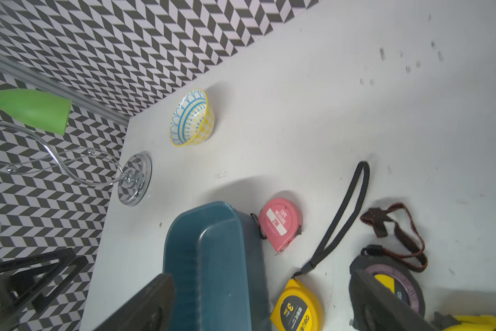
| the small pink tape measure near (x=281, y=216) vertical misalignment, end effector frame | 7.7cm down |
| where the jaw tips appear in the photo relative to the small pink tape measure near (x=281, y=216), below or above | below |
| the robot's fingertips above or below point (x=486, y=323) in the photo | above |
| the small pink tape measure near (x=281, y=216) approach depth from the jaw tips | 14.0cm |
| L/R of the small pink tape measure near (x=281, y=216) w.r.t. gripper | right |
